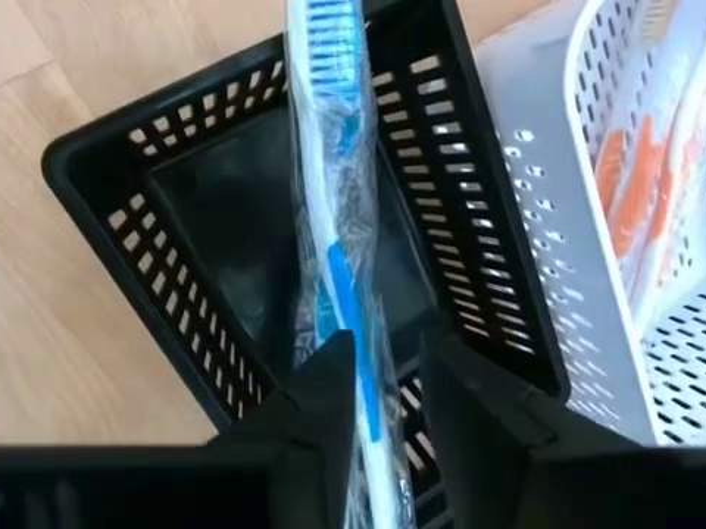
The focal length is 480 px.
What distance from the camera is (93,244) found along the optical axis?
11.0 centimetres

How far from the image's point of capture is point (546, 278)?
0.155m

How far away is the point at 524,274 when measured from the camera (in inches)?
6.21

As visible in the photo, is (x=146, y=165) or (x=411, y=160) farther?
(x=411, y=160)

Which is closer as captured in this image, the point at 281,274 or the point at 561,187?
the point at 561,187

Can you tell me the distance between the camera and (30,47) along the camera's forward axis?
0.137 metres

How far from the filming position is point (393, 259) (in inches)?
7.86

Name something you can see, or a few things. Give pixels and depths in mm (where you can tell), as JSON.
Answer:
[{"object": "white basket", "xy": [690, 227], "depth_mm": 250}, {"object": "black slotted basket", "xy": [206, 221], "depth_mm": 167}, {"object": "wrapped blue-and-white toothbrush", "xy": [334, 177]}]

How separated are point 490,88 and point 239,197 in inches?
3.56

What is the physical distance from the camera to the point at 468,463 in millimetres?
76

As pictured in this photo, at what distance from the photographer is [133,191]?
0.139 m

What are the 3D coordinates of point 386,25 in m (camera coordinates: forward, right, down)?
(0.138, 0.009, -0.069)

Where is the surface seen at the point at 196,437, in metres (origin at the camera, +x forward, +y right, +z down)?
(0.188, -0.063, 0.069)

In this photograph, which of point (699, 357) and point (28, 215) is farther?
point (699, 357)

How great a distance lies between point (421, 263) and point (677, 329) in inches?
5.58

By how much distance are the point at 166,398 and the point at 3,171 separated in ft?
0.314

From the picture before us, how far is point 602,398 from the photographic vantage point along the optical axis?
0.164m

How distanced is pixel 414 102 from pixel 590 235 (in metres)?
0.069
